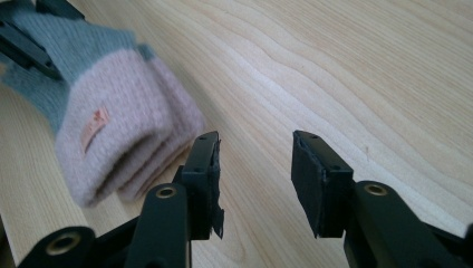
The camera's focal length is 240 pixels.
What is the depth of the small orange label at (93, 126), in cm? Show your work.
Actual size ≈ 2.2 cm
Endpoints: (81, 143), (106, 110)
Size in pixels = sqrt((106 - 81)^2 + (143 - 110)^2) = 41 px
Distance from the camera = focal length * actual size / size in pixels = 240 * 2.2 / 41 = 12.9 cm
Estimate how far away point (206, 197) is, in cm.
7.2
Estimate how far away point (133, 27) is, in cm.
23.0
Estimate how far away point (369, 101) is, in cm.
16.9
